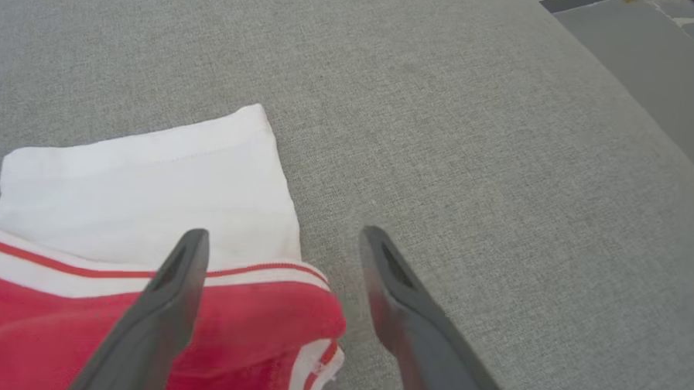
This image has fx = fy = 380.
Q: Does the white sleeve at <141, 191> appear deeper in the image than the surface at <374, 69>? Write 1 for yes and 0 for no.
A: 0
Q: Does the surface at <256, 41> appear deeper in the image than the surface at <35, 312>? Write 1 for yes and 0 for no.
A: 1
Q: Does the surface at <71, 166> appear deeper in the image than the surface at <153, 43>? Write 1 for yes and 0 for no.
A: 0
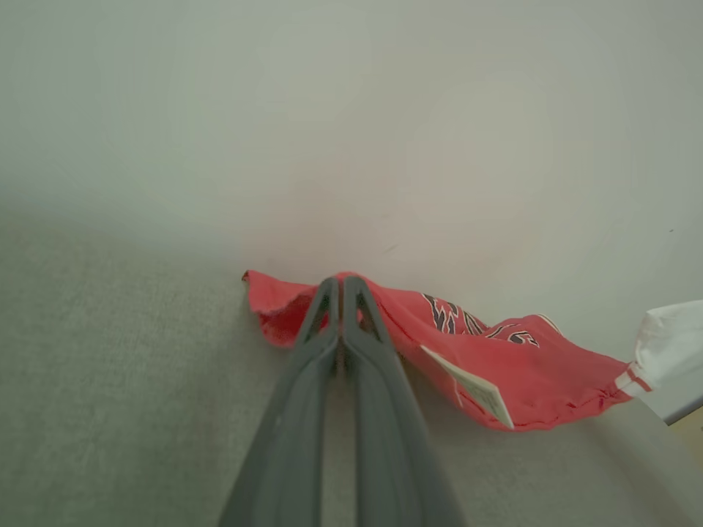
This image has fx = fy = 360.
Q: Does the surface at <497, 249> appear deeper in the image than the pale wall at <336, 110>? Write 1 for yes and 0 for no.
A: 1
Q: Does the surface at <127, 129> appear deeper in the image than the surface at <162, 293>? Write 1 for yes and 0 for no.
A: 1
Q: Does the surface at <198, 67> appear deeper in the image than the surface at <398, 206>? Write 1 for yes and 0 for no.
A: 0
